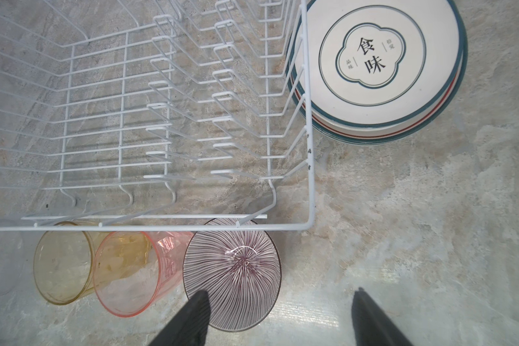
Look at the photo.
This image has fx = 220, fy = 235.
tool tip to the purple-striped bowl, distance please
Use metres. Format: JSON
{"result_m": 0.210}
